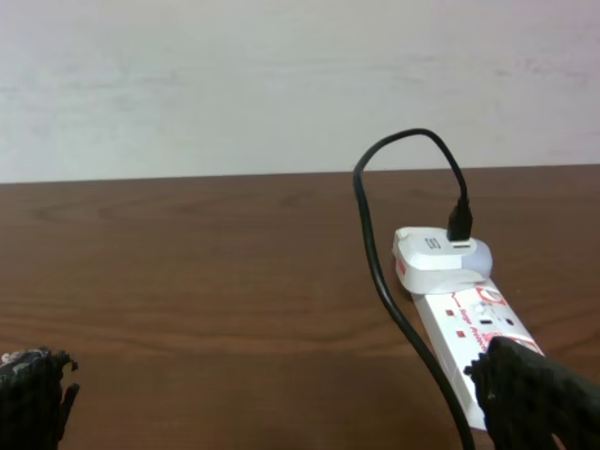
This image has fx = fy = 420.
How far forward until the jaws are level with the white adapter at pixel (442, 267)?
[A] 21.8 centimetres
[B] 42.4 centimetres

A

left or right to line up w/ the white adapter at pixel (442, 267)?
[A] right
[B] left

A

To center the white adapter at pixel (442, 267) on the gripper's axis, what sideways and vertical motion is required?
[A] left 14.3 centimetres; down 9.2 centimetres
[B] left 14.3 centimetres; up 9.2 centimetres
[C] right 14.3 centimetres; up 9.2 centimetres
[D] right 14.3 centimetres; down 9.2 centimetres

D

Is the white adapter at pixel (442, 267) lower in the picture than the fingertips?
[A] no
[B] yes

A

